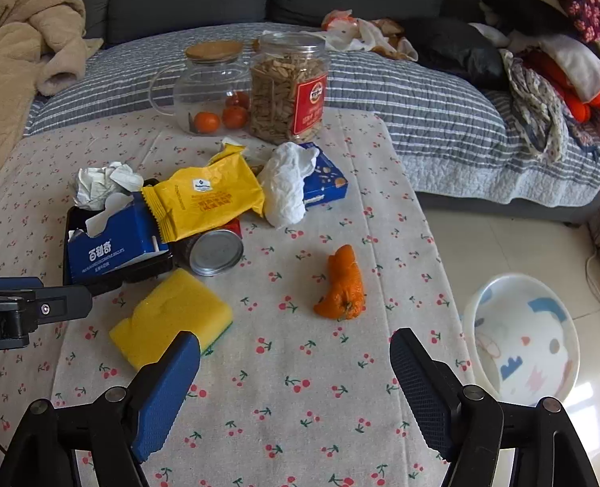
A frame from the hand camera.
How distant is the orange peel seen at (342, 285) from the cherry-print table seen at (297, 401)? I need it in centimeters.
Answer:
Roughly 9.9 centimeters in a straight line.
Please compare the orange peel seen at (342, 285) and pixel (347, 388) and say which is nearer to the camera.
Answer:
Going with pixel (347, 388).
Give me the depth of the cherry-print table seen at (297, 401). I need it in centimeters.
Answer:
Maybe 18.9 centimeters.
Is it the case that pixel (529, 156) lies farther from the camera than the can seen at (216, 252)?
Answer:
yes
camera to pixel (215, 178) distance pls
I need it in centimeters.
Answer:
Roughly 26.5 centimeters from the viewpoint.
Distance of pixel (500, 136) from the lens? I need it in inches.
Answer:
I'd say 20.5 inches.
